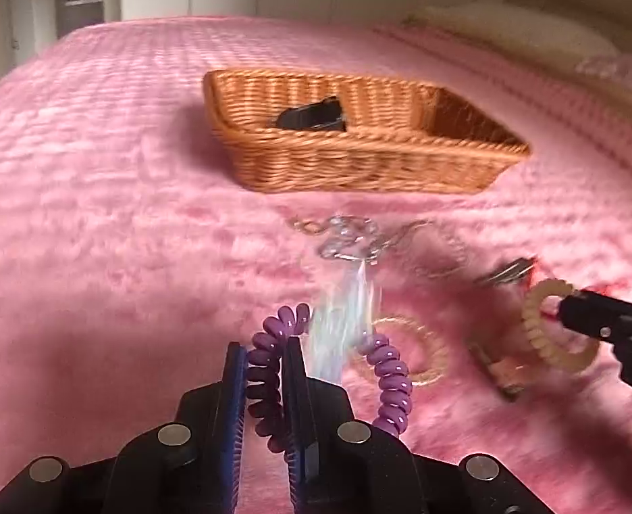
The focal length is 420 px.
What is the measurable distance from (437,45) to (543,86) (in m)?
0.429

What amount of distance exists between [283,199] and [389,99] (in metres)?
0.224

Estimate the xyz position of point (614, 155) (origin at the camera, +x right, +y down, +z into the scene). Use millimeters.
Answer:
(583, -187, 631)

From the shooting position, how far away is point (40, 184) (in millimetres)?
283

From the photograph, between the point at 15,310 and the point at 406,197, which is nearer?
the point at 15,310

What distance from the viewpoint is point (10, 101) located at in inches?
17.79

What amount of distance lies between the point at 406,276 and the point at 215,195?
0.502 feet

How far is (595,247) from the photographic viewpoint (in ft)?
1.105

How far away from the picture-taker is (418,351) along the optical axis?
21.0 centimetres

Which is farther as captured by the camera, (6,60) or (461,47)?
(6,60)

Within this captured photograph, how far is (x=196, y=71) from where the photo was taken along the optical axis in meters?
0.591

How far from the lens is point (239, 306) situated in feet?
0.713

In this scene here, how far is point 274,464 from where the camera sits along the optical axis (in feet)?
0.492

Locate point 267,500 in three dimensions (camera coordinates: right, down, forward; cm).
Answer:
(-1.6, 9.2, 13.8)

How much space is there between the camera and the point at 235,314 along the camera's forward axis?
212 mm

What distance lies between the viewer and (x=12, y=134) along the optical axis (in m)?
0.358

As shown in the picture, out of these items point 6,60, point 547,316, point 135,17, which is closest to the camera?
point 547,316

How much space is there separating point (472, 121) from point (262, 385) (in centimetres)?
39.0

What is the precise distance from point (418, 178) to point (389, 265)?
0.362 feet

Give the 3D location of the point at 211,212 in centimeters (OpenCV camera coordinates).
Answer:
(-7.3, -3.2, 28.6)

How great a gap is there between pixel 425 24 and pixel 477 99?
0.981 m

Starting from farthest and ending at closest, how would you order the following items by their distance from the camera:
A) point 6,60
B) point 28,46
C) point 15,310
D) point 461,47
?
1. point 28,46
2. point 6,60
3. point 461,47
4. point 15,310

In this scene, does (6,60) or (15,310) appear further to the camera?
(6,60)
